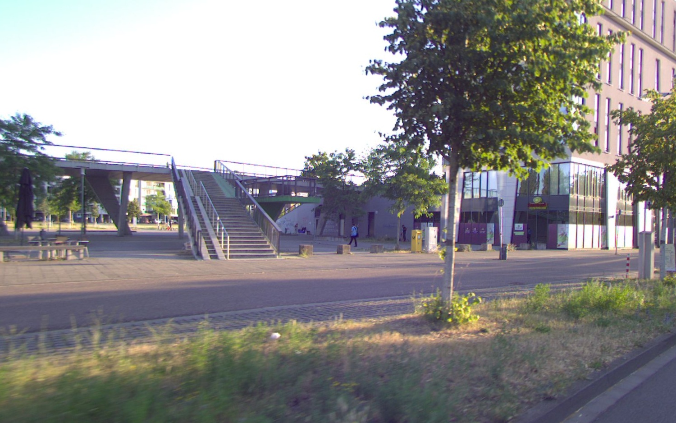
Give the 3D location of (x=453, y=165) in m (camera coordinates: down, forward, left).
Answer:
(-0.66, 6.79, -1.72)

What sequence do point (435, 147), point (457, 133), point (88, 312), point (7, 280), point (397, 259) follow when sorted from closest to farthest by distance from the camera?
point (457, 133)
point (435, 147)
point (88, 312)
point (7, 280)
point (397, 259)

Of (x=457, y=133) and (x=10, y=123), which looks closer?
(x=457, y=133)

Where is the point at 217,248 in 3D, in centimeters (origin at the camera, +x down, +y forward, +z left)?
(154, 1912, 522)

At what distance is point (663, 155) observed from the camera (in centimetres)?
1160

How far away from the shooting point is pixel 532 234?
38172 mm

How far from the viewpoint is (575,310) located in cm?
750

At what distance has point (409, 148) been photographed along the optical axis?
7257mm

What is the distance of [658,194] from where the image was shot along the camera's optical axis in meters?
11.8

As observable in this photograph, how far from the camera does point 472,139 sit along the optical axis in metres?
6.60

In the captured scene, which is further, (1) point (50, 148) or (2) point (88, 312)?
(1) point (50, 148)

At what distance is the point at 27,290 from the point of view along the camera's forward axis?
993 centimetres

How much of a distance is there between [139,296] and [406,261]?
1219 cm

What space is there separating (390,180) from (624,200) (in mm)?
26663

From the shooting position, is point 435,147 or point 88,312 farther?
point 88,312

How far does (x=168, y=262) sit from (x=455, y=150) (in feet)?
40.6

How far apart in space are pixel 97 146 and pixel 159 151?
5.03 meters

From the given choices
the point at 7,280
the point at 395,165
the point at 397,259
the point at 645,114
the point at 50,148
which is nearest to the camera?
the point at 7,280

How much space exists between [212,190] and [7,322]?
27052mm

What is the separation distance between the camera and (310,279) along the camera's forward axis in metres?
13.1

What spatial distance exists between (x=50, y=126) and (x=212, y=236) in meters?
17.6

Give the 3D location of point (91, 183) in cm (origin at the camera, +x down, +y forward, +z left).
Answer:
(-265, 4311, 2405)

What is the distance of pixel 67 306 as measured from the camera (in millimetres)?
8328
